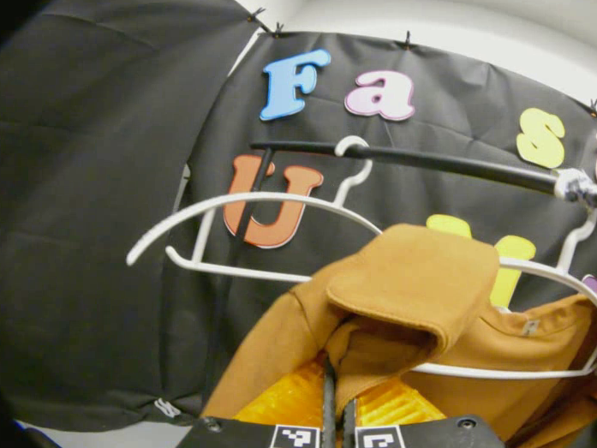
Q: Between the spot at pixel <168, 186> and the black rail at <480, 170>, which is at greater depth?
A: The spot at pixel <168, 186> is farther.
